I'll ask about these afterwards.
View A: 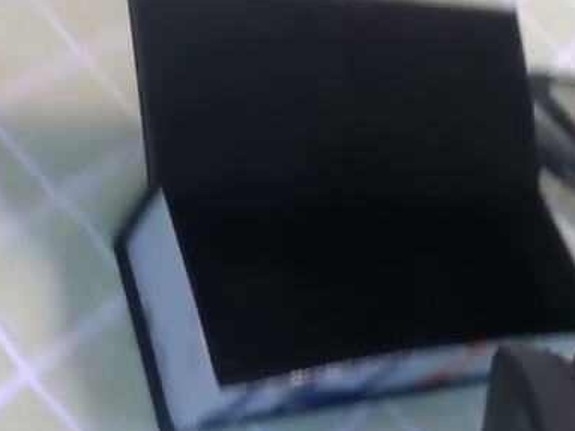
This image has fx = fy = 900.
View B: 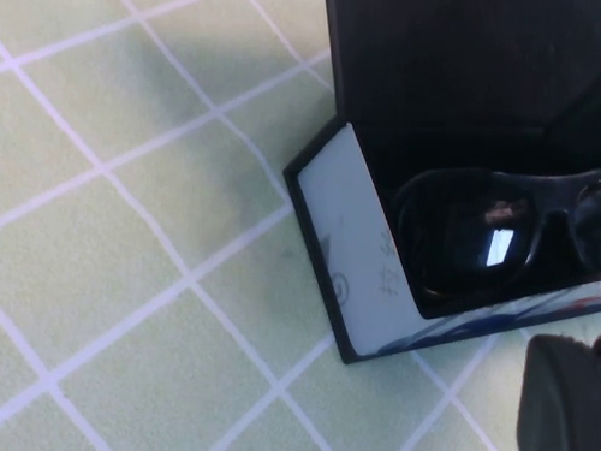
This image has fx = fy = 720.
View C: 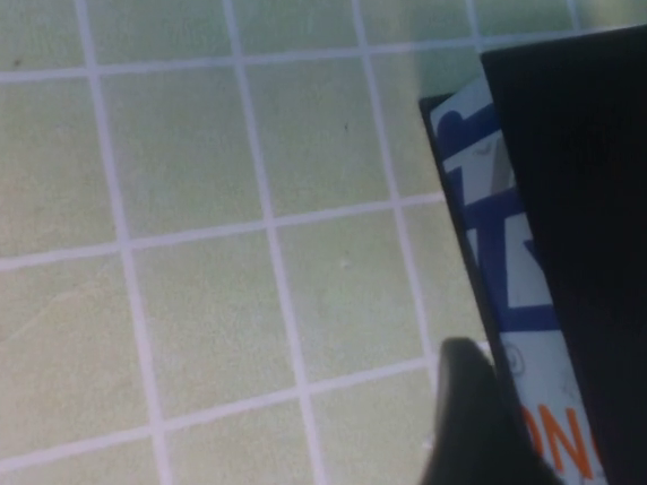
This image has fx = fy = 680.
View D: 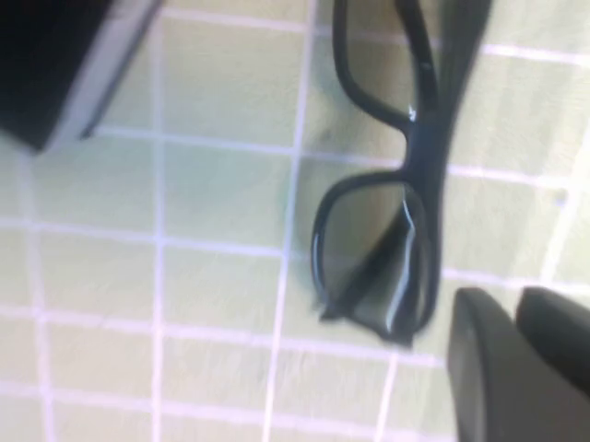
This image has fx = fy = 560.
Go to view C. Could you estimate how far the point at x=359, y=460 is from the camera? 0.191 m
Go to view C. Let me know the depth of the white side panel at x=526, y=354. 0.189 m
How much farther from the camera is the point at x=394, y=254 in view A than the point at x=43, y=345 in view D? 0.072 m
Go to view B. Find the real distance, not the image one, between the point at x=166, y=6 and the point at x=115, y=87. 0.042 m
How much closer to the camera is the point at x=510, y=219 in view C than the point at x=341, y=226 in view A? 0.118 m
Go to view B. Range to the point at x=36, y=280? 0.182 m
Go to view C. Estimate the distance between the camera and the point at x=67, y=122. 0.183 m
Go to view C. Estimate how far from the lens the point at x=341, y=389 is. 0.191 m
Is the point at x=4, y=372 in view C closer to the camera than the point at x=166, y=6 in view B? Yep
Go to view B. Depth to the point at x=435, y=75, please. 0.230 m
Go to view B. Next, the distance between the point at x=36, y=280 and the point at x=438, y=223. 0.115 m
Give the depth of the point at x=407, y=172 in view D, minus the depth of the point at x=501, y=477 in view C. 0.117 m
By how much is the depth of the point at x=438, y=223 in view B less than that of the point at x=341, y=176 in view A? 0.082 m
